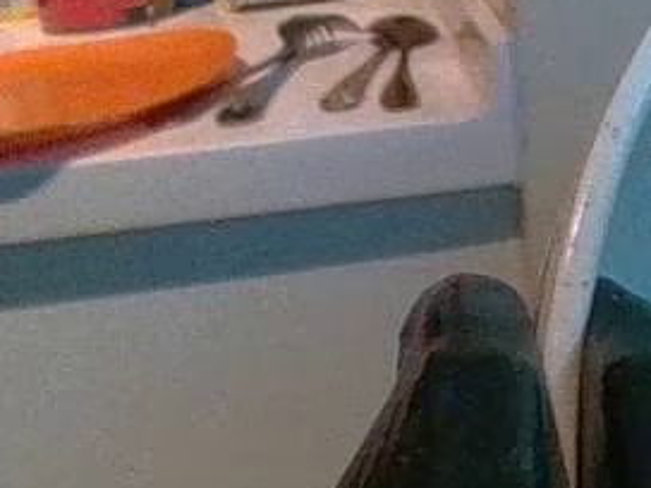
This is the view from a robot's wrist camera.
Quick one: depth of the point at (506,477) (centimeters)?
The point at (506,477) sits about 6.3 cm away.
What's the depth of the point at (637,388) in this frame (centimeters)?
Somewhere near 7.1 cm.
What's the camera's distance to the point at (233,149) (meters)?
Somewhere near 0.460 m.
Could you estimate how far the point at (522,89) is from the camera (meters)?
Its depth is about 0.443 m.
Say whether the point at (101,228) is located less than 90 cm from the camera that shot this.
Yep
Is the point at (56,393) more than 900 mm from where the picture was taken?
Nope
